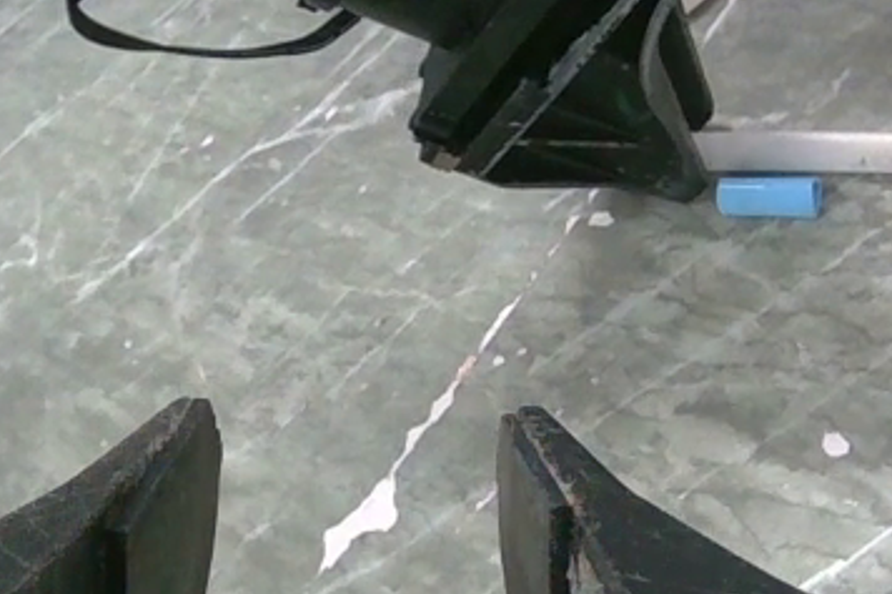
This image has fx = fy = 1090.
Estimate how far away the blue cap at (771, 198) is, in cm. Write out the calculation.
True span ≈ 3.2 cm
Edge pixels: (717, 198), (823, 198)
Span in pixels = 823 - 717 = 106 px
Distance = focal length × true span / span in pixels = 1090 × 3.2 / 106 = 32.9 cm
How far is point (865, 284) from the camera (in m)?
0.32
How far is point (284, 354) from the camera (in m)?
0.42
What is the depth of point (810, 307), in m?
0.32
